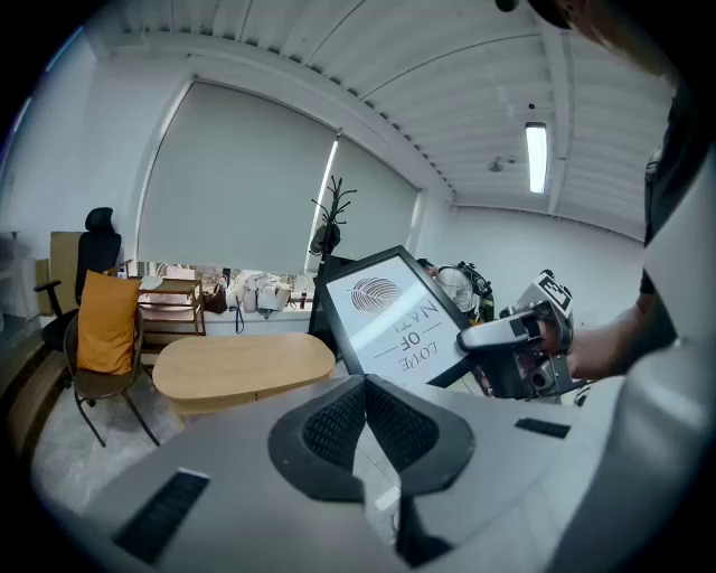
How far does pixel column 425, row 236 lie from the point of view of this shot? In meters, please.
=> 2.82
Is it more than 0.9 metres from the camera to pixel column 384, row 194?
=> Yep.
please estimate depth for pixel column 297, row 176
In meters, please.
=> 1.52
Tell me the distance from the camera to pixel column 364, row 222. In meters, please.
=> 2.18
Need depth of pixel column 439, row 160 from the camera. In meters, please.
=> 2.13
How far away from the viewer does pixel column 216, row 212 sit? In meters, please.
=> 1.18
Now find how far pixel column 216, row 212 is from pixel column 384, row 194. In meters, please.
=> 2.08
How far back from the lens is pixel column 445, row 311? In meters, please.
=> 0.19
